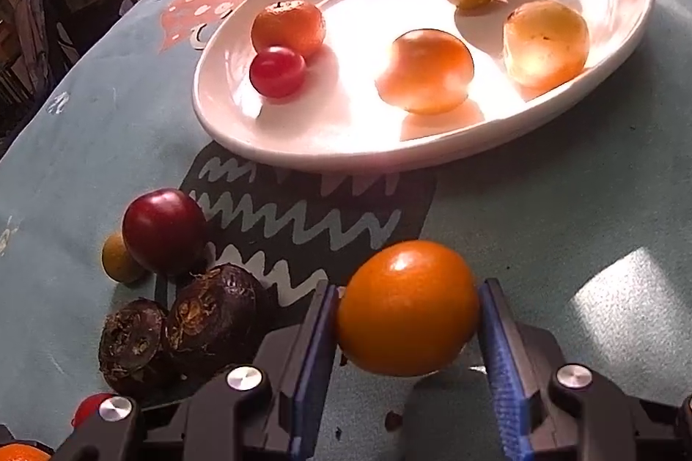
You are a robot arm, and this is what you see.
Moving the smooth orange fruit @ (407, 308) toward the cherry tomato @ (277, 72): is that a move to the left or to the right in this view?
left

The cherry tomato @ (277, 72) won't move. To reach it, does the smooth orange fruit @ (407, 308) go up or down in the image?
up

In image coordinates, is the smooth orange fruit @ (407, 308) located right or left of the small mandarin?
right

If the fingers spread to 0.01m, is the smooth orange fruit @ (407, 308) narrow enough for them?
No.

